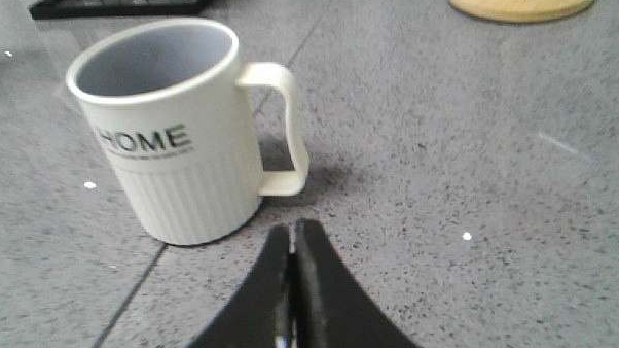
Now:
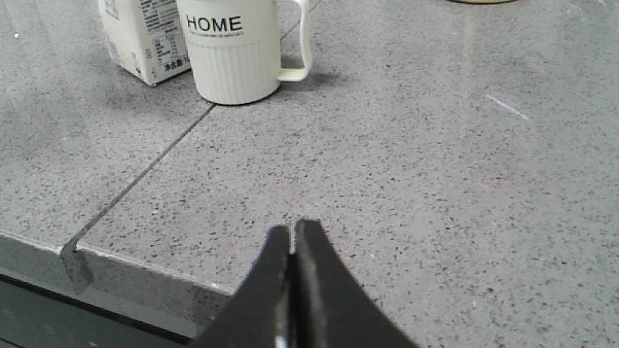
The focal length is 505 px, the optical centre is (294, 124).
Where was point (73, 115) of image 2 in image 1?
out of view
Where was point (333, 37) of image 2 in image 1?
[334, 95]
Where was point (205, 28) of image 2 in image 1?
[129, 147]
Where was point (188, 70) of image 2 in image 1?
hidden
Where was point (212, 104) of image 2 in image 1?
[161, 245]
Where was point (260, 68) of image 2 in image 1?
[229, 189]
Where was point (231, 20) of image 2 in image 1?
[170, 132]
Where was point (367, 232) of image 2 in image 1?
out of view
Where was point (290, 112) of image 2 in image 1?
hidden
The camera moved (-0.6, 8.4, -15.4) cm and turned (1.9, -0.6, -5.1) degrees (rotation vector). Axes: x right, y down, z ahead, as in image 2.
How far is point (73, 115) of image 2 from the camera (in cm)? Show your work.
In image 1: out of view, so can't triangulate
Depth by eye ≈ 43.1 cm
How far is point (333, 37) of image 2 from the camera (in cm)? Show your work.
In image 1: (334, 95)
Lens distortion: small
Without the rotation = (334, 95) rotated by (-1.9, 0.6, 5.1) degrees = (341, 116)
Parallax in y = 116 - 37 = 79 px
Pixels from centre = 116 - 124 = -8 px
Depth = (focal length × move down - pixels from centre × move ahead) / parallax = (505 × 8.4 - (-8) × (-15.4)) / 79 = (4242 - 123.2) / 79 = 4118.8 / 79 = 52.1 cm
